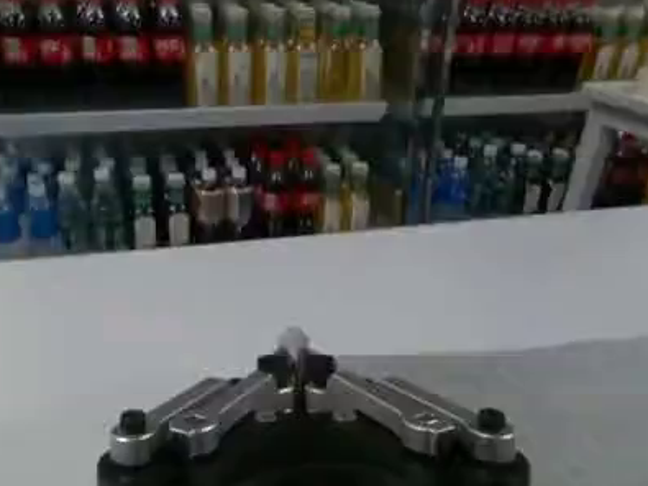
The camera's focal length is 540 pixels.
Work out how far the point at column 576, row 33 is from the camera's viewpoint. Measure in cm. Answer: 134.2 centimetres.
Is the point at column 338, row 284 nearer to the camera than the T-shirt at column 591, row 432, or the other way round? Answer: The T-shirt at column 591, row 432.
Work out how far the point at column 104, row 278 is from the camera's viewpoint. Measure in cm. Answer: 35.9 centimetres.
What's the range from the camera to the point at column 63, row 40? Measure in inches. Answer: 37.7 inches.
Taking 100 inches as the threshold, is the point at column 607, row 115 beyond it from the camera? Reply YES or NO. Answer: NO.
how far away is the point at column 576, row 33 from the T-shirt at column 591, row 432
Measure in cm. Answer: 130.5 centimetres.
